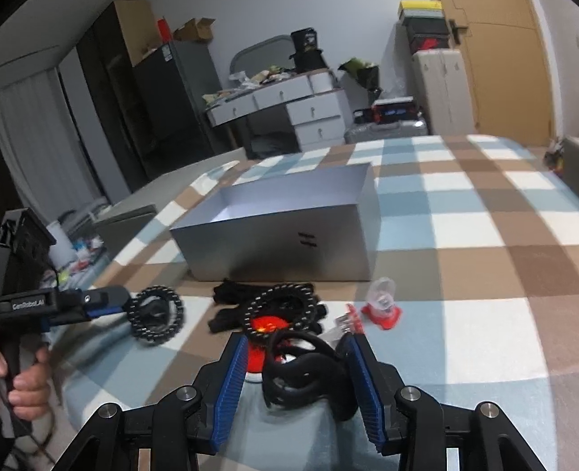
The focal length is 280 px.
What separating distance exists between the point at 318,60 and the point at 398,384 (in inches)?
75.51

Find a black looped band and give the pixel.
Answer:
[305, 374]

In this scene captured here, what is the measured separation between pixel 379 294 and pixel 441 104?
5.369ft

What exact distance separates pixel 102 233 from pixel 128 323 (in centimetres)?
64.1

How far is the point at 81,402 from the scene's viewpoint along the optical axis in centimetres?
16.3

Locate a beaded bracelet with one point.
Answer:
(287, 307)

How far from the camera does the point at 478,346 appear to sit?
4.80 inches

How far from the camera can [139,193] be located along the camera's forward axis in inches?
31.54

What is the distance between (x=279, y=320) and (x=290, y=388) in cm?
6.5

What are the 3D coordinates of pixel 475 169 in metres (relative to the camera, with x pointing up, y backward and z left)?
(0.105, -0.330, -0.269)

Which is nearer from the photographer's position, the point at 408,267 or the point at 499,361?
the point at 499,361

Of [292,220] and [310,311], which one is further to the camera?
[292,220]

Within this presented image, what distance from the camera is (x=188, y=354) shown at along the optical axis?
19.0cm

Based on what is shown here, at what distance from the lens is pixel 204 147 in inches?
80.12

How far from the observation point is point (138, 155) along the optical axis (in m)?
2.385

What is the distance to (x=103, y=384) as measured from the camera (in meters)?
0.179

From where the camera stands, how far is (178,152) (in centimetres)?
214.8

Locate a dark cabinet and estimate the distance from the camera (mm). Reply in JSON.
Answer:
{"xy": [157, 84], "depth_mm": 1825}

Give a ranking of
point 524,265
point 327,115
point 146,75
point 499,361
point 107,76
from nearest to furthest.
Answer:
point 499,361
point 524,265
point 327,115
point 146,75
point 107,76

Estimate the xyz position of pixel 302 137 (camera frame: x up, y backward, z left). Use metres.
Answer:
(0.673, -1.802, -0.084)

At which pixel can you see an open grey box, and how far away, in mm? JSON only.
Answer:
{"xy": [287, 231], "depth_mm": 205}
